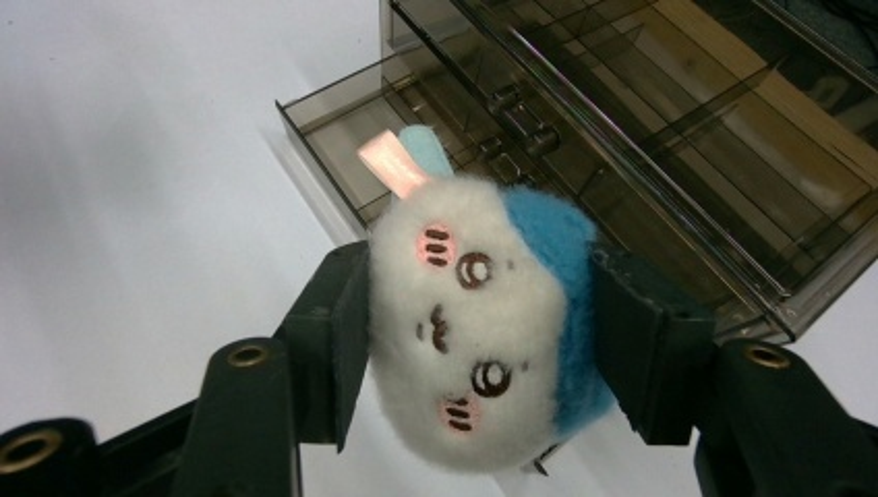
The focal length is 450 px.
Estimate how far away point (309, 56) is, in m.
0.304
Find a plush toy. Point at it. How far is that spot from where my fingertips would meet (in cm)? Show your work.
Where the fingertips would meet: pixel (473, 274), depth ~ 11.2 cm
Plush toy: pixel (491, 388), depth ~ 7.4 cm
Ahead = object depth - fingertip depth = 7.4 - 11.2 = -3.8 cm
Right of the fingertips ~ 0.0 cm
Down from the fingertips ~ 1.7 cm
Total distance = sqrt(ahead**2 + right**2 + down**2) = sqrt((-3.8)**2 + 0.0**2 + 1.7**2) = 4.2 cm
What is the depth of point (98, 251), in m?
0.234
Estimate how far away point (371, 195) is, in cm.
26.0
